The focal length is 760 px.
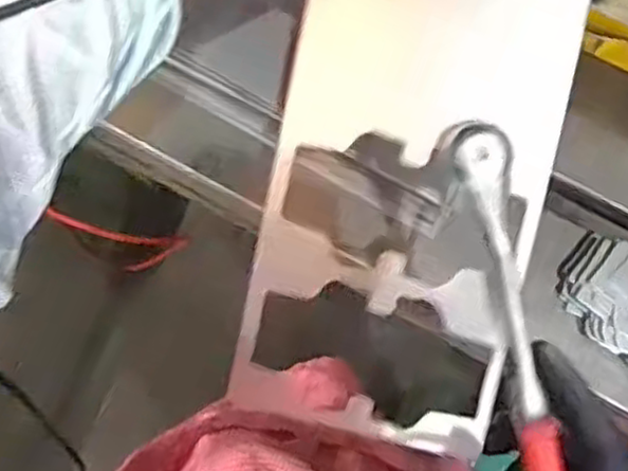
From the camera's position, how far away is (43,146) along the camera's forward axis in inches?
13.10

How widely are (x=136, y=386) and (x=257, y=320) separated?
1.176 metres

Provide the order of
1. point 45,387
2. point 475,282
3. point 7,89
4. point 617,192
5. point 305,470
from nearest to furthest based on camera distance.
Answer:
point 7,89 → point 475,282 → point 305,470 → point 617,192 → point 45,387

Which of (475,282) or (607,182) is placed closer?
(475,282)

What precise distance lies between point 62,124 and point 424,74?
0.524ft

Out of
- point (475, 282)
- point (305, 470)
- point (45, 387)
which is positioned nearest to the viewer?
point (475, 282)

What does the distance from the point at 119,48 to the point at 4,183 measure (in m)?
0.076

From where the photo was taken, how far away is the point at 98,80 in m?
0.339

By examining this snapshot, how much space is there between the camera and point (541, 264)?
544mm

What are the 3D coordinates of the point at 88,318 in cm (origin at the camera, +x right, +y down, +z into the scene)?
(-45.7, 16.5, 159.3)

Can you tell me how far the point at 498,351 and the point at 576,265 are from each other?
211mm

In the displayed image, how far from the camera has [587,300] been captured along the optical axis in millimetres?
509

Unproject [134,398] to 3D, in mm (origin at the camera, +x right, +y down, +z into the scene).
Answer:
(-331, 300, 1459)

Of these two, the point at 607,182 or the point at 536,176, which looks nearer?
the point at 536,176

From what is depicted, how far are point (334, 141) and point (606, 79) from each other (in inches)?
12.19

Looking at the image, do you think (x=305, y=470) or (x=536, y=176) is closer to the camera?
(x=536, y=176)

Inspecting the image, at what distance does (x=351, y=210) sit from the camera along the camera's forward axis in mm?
551

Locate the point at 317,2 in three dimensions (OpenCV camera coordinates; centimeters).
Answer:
(0.2, -10.3, 33.2)

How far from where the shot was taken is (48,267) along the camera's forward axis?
60.87 inches

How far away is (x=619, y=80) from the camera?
21.89 inches

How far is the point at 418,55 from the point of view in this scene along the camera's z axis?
329 mm

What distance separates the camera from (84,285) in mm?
1581

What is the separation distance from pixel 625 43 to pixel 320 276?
32.2cm
